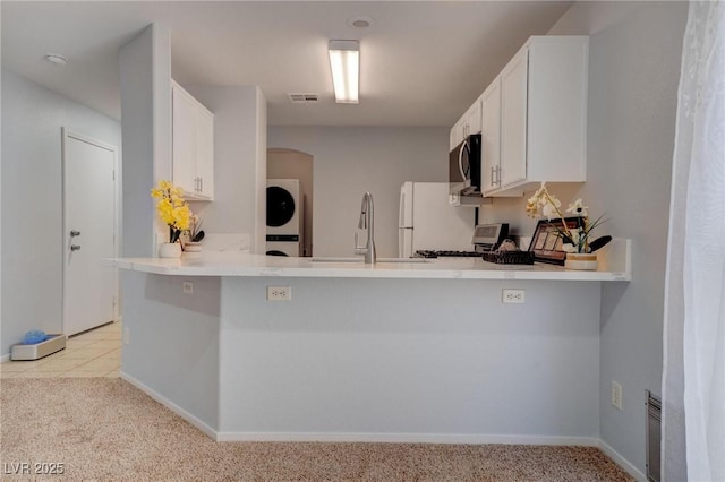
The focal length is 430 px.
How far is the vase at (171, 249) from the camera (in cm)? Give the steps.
Edges: (158, 251), (182, 251)
True size ≈ 15.4 cm
Size in pixels = 182 - 158 = 24 px
Distance = focal length * true size / size in pixels = 430 * 15.4 / 24 = 275.9 cm
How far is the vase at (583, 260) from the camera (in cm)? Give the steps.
Edges: (564, 261), (597, 262)
True size ≈ 15.7 cm
Size in pixels = sqrt((597 - 564)^2 + (262 - 261)^2) = 33 px
Distance = focal length * true size / size in pixels = 430 * 15.7 / 33 = 204.6 cm
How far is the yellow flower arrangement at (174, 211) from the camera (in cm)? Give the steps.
Edges: (158, 182), (180, 236)
True size ≈ 37.2 cm
Size in pixels = sqrt((180 - 158)^2 + (236 - 182)^2) = 58 px
Distance = focal length * true size / size in pixels = 430 * 37.2 / 58 = 275.8 cm
